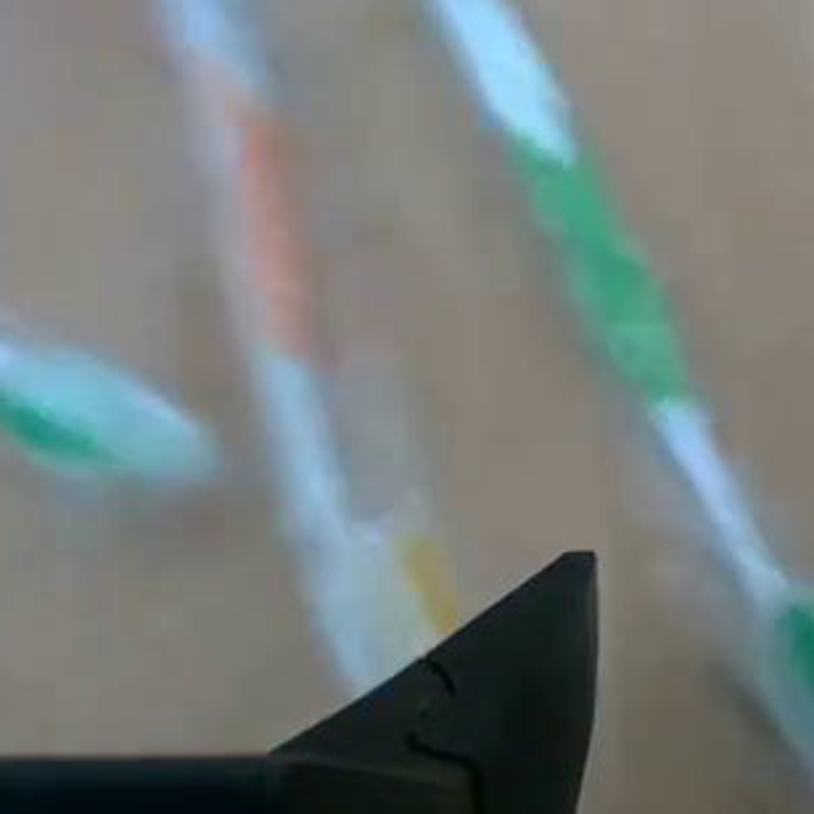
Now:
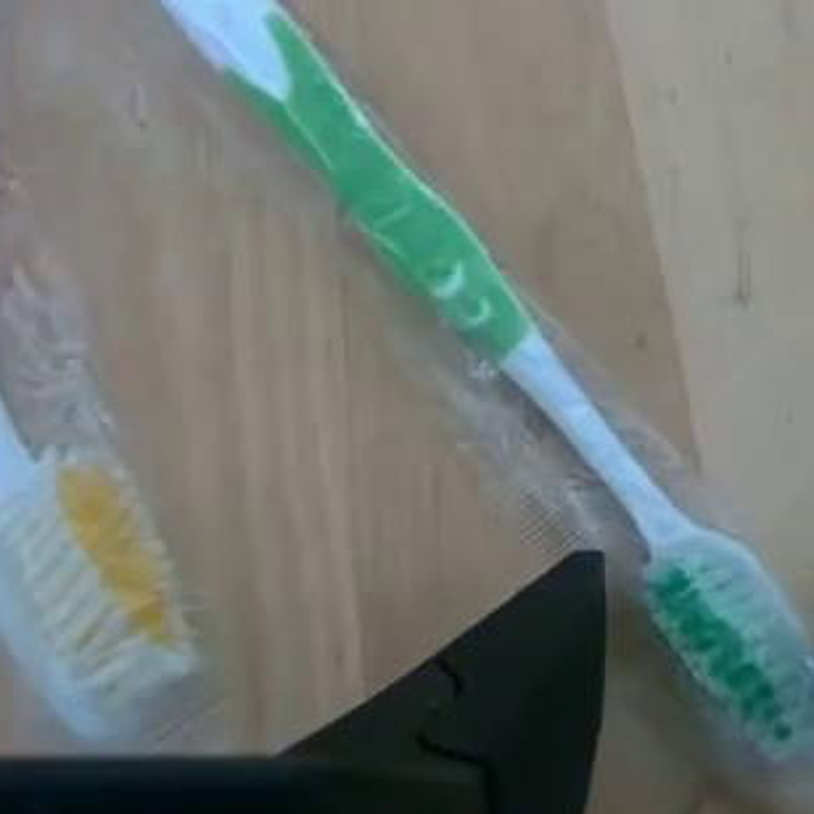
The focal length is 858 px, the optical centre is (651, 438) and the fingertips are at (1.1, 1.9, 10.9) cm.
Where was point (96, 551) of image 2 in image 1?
[424, 604]
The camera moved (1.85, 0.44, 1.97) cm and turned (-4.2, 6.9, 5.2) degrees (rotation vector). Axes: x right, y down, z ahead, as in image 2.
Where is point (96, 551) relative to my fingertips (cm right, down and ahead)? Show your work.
In image 1: (424, 604)
Lens distortion: small
Corrected for the turn = (424, 604) rotated by (4.2, -6.9, -5.2) degrees = (327, 570)
Shift in x = 327 - 96 = 231 px
Pixels from centre = 327 - 651 = -324 px
Depth = (focal length * move right - pixels from centre * move ahead) / shift = (858 * 1.85 - (-324) * 1.97) / 231 = (1587.3 - (-638.28)) / 231 = 2225.58 / 231 = 9.6 cm
Right of the camera = (x - centre x) * depth / focal length = (96 - 651) * 9.6 / 858 = -6.2 cm
Down from the camera = (y - centre y) * depth / focal length = (551 - 438) * 9.6 / 858 = 1.3 cm
From the fingertips = (right, down, depth) - fingertips = (-6.2, 1.3, 9.6) - (1.1, 1.9, 10.9) = (-7.3, -0.6, -1.3) cm
Would the fingertips close on that exact spot? no
